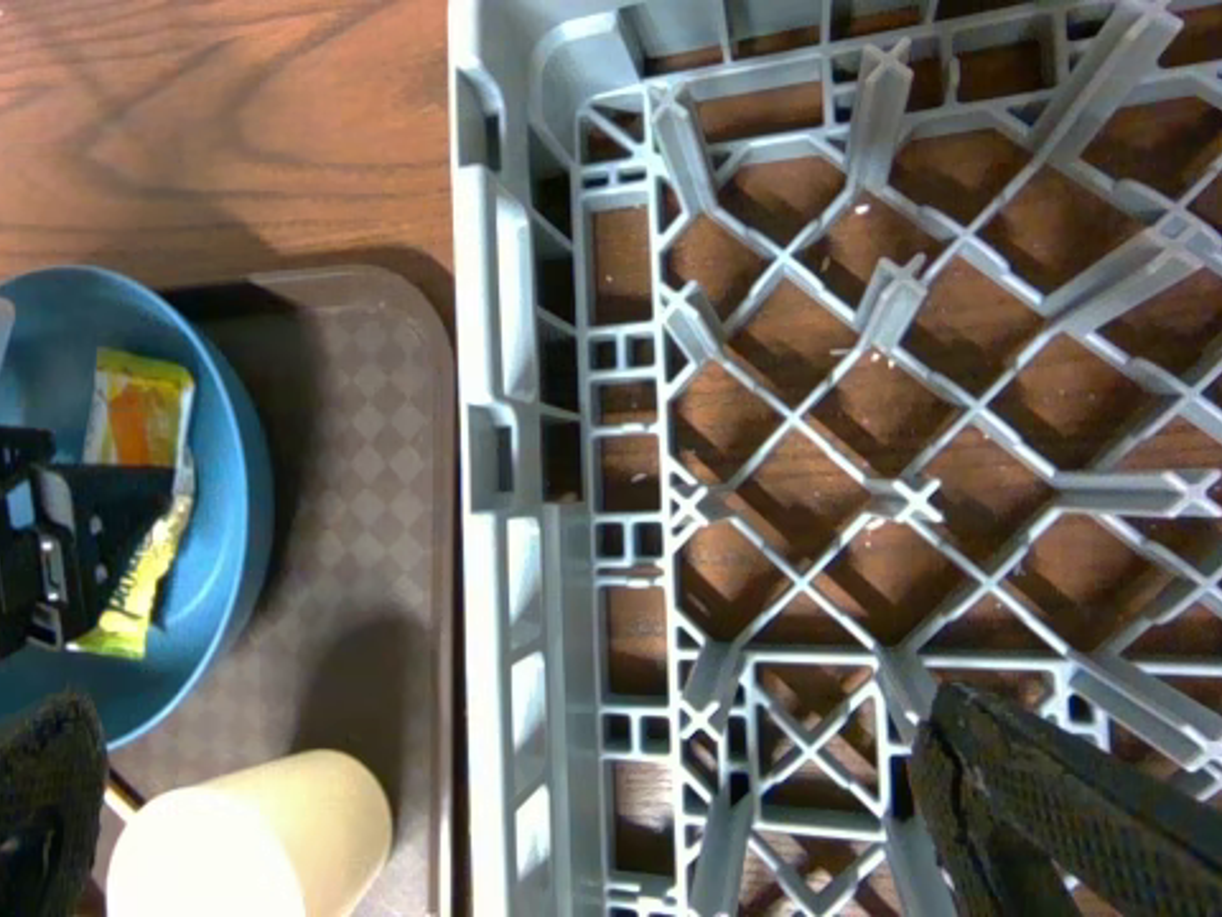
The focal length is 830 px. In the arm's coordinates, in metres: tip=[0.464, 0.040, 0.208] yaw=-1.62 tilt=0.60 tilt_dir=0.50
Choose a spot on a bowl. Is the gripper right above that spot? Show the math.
Bowl: pixel (87, 309)
Spot straight below the gripper: (700, 597)
Error right in the image ≈ -0.256 m
Error up in the image ≈ 0.117 m
Image right, in the arm's axes = (cos(yaw), sin(yaw)) = (cos(-1.62), sin(-1.62)) = (-0.049, -0.999)
Image up, in the arm's axes = (-sin(yaw), cos(yaw)) = (0.999, -0.049)
Move = error right × image right + error up × image up = -0.256 × (-0.049, -0.999) + 0.117 × (0.999, -0.049) = (0.129, 0.250) m
New position = tip + move = (0.464, 0.040) + (0.129, 0.250) = (0.593, 0.290) m
Length of the move = √(0.129² + 0.250²) = 0.281 m
Lined up (within 0.02 m)? 0.281 ≥ 0.02, so no
